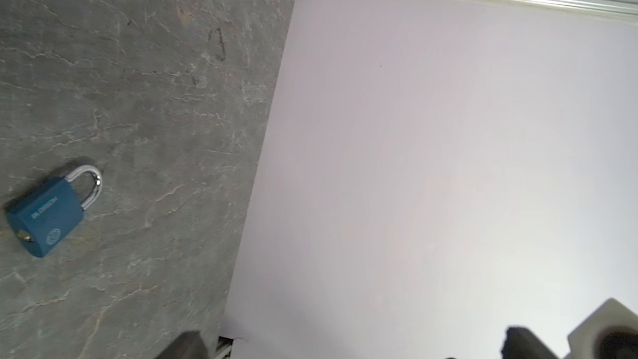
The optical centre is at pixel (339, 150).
1. Estimate the blue padlock's position minus the fingertip point, component-wise along the camera axes x right, y down, z forward, in mm.
-193, -11, 132
